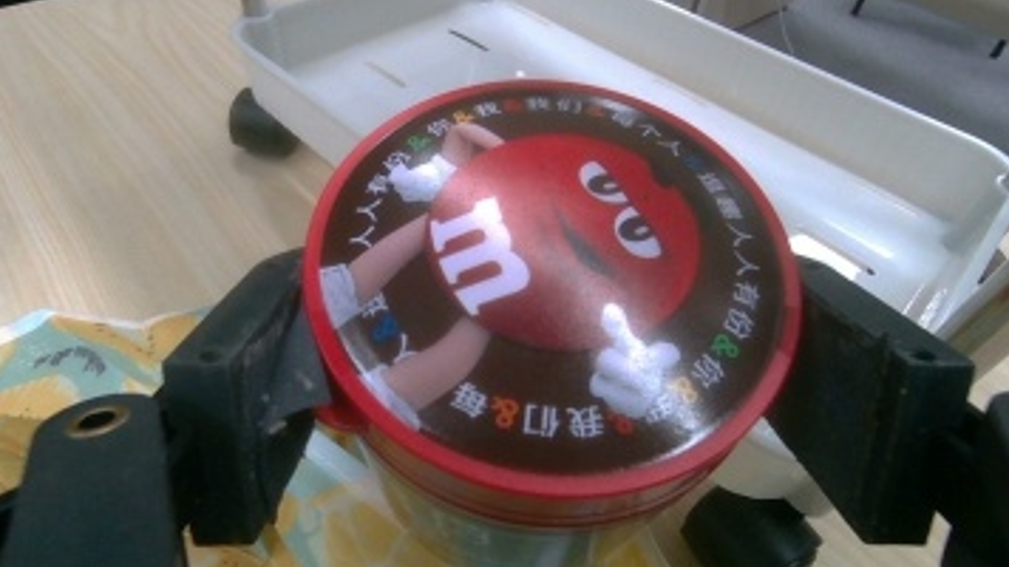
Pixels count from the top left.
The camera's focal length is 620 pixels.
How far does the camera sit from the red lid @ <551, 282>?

Around 3.1 inches.

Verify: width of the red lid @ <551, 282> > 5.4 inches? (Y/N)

N.

